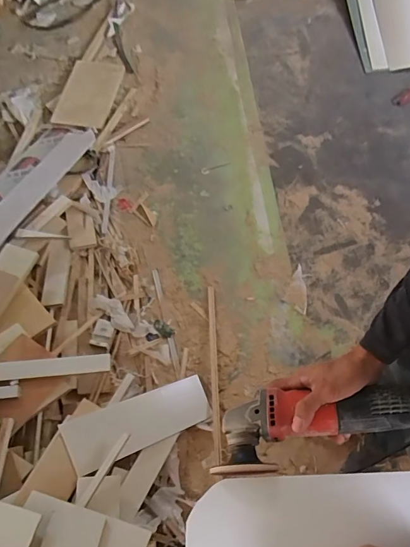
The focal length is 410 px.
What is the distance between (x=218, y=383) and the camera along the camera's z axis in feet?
4.286

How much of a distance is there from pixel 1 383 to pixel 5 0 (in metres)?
1.930

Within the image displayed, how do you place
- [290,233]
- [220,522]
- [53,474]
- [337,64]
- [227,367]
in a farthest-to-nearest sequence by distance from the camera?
[337,64] → [290,233] → [227,367] → [53,474] → [220,522]

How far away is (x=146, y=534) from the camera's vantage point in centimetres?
90.9

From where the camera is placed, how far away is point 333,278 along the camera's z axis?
143.6 cm

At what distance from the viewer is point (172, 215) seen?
1680mm

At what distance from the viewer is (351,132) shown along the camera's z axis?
66.77 inches

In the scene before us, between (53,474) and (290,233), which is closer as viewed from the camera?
(53,474)

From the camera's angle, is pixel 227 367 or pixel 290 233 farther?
pixel 290 233

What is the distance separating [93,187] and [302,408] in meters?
1.466

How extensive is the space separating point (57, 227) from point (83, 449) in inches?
31.69

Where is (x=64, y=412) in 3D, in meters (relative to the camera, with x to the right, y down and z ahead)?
(-0.408, 0.423, 1.212)

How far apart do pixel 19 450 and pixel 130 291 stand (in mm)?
623

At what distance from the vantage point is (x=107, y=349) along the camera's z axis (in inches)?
54.18

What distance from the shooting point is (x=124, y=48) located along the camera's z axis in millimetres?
2126

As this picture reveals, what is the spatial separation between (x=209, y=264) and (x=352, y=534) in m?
1.191

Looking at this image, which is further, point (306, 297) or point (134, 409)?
point (306, 297)

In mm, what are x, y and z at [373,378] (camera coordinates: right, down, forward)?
(205, 128, 457)

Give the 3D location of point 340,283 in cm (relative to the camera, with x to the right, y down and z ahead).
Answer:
(49.0, 4.6, 142.4)

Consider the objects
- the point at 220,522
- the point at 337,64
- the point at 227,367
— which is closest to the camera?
the point at 220,522

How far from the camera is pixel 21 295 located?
4.510 feet

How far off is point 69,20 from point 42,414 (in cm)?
185.3

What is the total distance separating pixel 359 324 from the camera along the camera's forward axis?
1368mm
